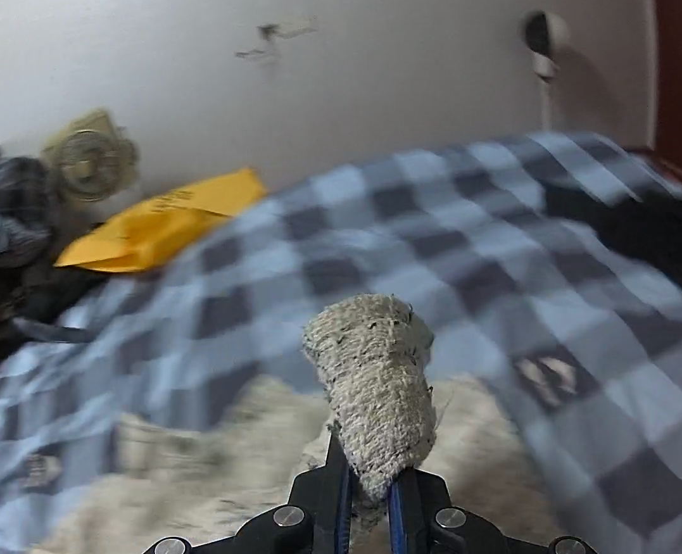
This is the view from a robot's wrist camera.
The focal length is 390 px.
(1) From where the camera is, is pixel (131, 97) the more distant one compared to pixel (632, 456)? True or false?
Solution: true
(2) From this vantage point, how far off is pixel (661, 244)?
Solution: approximately 40.0 centimetres
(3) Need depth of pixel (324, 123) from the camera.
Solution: approximately 171.6 centimetres
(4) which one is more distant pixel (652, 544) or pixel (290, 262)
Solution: pixel (290, 262)
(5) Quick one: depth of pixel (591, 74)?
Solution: approximately 169.1 centimetres
